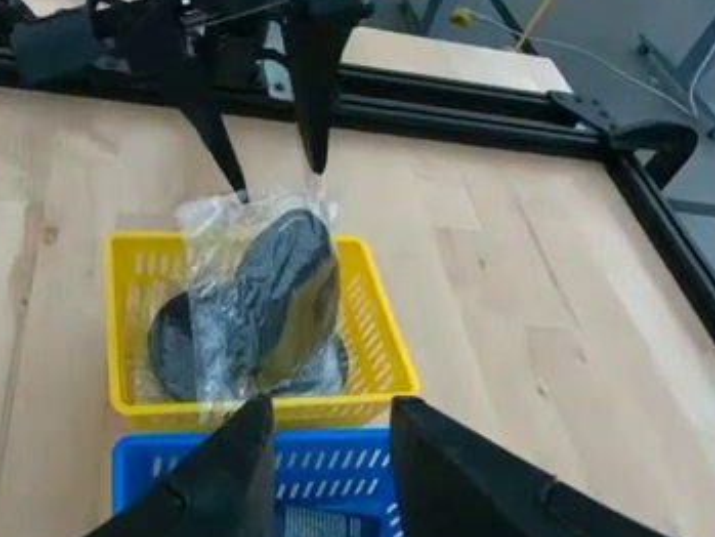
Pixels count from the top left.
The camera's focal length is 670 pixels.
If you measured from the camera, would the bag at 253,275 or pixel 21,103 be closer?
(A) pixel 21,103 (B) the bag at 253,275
(B)
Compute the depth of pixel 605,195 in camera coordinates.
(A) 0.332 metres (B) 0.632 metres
(B)
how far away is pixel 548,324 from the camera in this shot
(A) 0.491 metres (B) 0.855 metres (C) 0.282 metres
(A)
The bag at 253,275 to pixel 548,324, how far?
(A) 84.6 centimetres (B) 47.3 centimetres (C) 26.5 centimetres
(C)
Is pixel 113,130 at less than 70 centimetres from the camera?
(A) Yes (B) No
(A)
